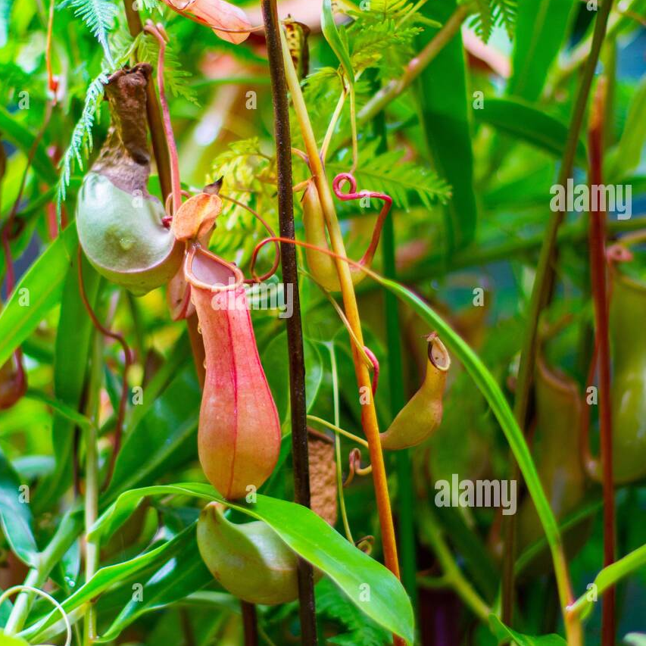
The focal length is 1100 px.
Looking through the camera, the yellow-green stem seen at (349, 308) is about 495mm away.
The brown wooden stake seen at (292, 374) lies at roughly 489mm from the camera.
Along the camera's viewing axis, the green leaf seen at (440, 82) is 613mm out.
